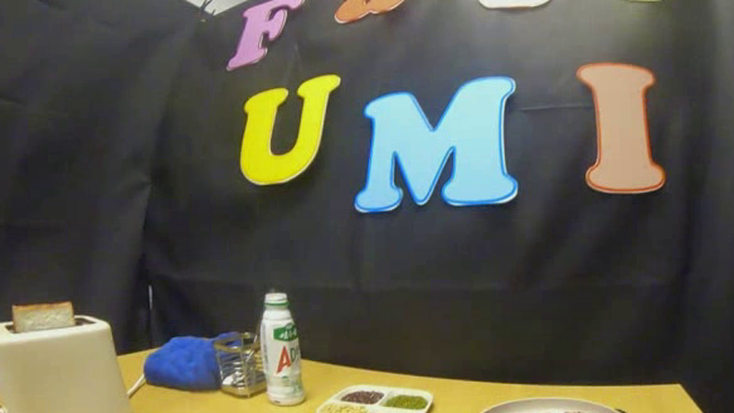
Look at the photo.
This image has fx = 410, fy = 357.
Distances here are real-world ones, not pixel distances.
The vector from the point at <531, 32> to the point at <642, 209> has a length of 40.7 centimeters.
From where the picture was taken, the point at <669, 15> is about 47.0 centimeters away.
In this image, the depth of the point at <333, 47> is roughly 88.5 centimeters.
The camera is separated from the point at <531, 32> by 63.4 centimeters.
Of the point at <259, 6> and the point at <495, 301>, the one with the larger depth is the point at <259, 6>.
